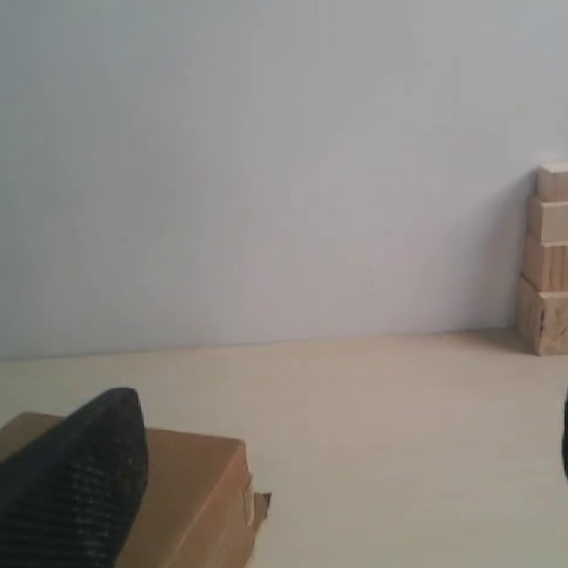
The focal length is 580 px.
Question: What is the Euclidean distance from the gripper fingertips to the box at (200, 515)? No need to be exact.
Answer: 288 mm, roughly.

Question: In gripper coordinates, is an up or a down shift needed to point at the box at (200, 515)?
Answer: You'd move down.

